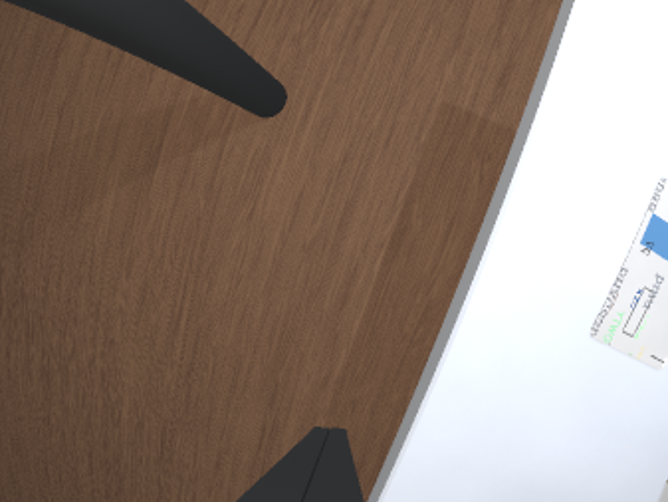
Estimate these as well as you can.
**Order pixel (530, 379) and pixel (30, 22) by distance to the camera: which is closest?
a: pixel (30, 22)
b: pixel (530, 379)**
b

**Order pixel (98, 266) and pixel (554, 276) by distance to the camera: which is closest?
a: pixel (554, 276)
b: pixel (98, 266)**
a

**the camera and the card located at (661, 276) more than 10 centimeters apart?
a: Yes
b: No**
a

